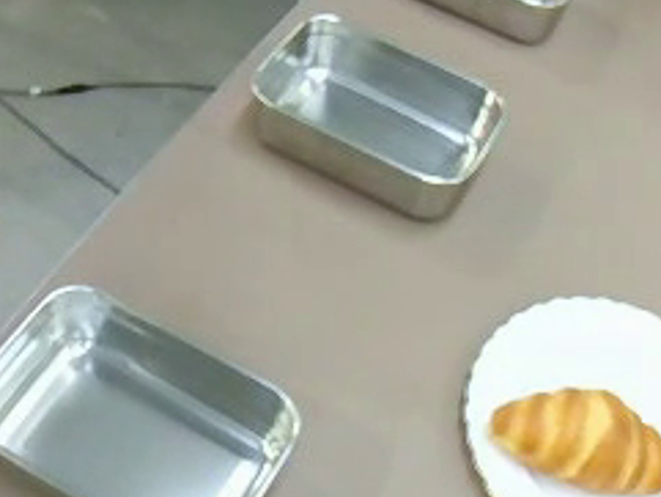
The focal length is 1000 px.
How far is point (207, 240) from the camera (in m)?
0.725
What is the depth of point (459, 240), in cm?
75.1
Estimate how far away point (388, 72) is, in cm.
80.0
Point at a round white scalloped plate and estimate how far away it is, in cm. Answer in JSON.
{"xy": [621, 350], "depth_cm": 69.9}
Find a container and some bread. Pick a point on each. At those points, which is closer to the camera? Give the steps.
Container: pixel (401, 130), depth ≈ 80.2 cm
Bread: pixel (580, 435), depth ≈ 62.5 cm
Depths: 62.5 < 80.2
Closer: bread
